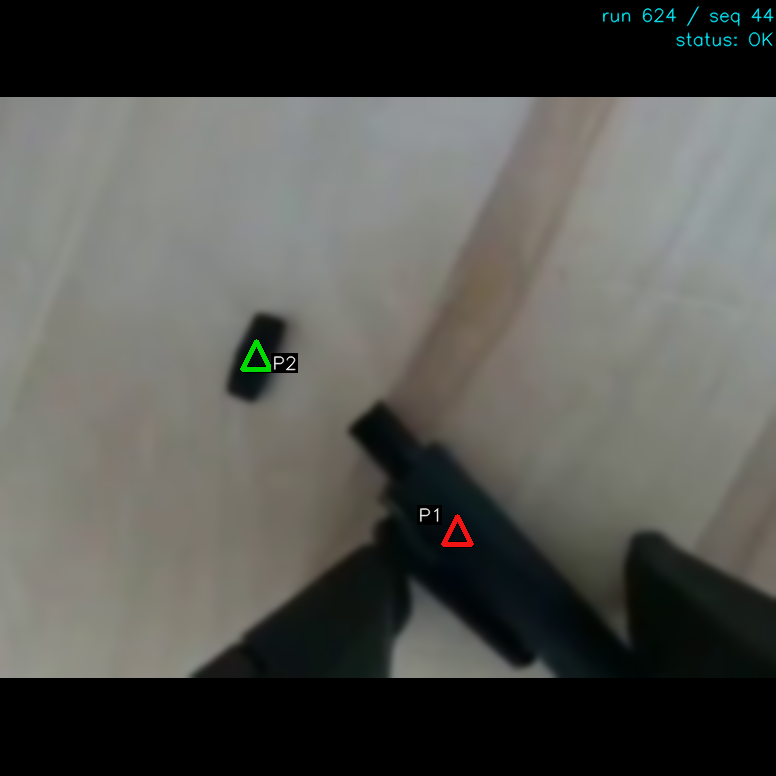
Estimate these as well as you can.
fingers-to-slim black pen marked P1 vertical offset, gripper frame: 0.4 in up.
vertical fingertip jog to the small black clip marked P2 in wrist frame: 1.2 in up.
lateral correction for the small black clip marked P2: 1.3 in left.
